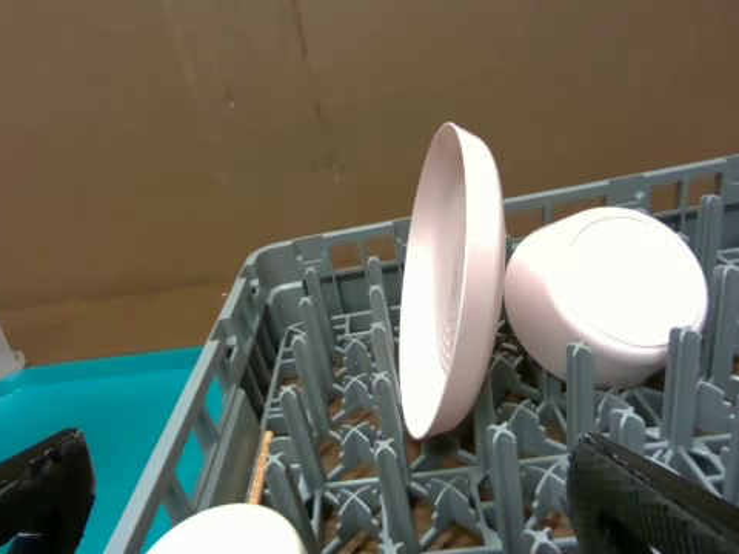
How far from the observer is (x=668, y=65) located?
0.520 metres

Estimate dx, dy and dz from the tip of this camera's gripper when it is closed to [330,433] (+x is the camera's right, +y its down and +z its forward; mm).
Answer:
(-20, 76, 257)

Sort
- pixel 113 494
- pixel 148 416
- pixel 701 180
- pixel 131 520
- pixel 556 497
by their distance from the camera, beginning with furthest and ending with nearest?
1. pixel 701 180
2. pixel 148 416
3. pixel 113 494
4. pixel 556 497
5. pixel 131 520

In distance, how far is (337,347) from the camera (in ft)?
1.491

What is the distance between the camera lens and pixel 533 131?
0.559m

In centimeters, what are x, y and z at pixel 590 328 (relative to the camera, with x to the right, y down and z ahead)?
(12.4, 2.9, 29.3)

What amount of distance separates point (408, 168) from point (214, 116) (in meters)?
0.240

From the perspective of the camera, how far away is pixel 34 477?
0.073 metres

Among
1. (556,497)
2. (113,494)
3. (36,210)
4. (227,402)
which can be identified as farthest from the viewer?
(36,210)

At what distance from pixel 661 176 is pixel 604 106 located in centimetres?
13.4

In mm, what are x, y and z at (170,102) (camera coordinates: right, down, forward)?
(-241, -211, 581)

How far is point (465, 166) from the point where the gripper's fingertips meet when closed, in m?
0.179

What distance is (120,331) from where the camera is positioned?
600 millimetres

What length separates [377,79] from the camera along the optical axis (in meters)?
0.549

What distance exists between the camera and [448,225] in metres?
0.355

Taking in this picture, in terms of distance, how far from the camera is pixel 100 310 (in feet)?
2.208

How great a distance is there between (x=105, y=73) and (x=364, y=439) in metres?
0.533

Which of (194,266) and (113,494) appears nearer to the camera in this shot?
(113,494)

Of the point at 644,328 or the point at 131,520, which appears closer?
the point at 131,520

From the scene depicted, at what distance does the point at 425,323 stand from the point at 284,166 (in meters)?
0.330

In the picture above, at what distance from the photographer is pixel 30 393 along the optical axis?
1.631ft

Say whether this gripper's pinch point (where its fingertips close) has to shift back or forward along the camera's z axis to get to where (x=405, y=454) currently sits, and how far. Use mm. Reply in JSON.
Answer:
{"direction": "forward", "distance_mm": 201}

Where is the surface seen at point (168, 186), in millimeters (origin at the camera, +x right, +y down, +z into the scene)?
(-263, -117, 631)

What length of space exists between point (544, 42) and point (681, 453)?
1.338 ft

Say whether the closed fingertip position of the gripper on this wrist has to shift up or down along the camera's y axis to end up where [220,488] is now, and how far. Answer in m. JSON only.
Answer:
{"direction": "down", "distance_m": 0.084}

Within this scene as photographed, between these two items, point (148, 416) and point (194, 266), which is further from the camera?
point (194, 266)

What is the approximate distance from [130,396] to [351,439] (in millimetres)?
255
